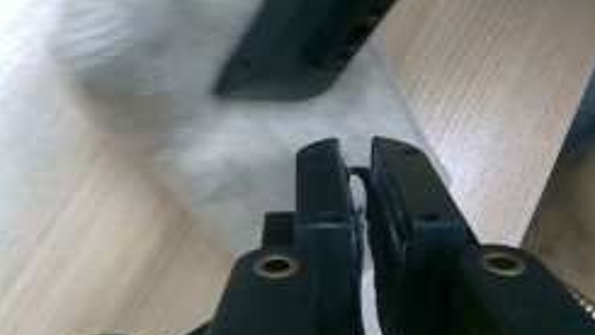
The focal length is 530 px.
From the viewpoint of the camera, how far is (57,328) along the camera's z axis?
12.0cm

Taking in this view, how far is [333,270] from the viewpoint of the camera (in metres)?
0.066

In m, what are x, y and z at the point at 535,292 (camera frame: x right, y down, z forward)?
(0.027, 0.014, 0.059)

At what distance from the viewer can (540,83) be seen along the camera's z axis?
15.9 cm

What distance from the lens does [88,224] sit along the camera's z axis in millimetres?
126

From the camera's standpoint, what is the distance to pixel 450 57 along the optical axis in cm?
15.4

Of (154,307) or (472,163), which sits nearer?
(154,307)

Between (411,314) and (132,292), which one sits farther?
(132,292)

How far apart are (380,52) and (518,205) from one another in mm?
60

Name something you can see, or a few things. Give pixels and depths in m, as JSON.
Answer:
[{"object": "cloth", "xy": [168, 57], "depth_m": 0.130}]

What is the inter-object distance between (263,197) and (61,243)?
0.157 feet

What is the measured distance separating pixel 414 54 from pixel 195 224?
0.254 ft

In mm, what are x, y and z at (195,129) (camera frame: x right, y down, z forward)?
(-25, -9, 131)

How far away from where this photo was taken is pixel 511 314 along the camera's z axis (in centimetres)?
5.6

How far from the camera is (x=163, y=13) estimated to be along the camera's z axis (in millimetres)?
130

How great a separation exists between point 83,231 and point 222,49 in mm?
55

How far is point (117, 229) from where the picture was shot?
0.127m

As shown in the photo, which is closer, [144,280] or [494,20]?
[144,280]
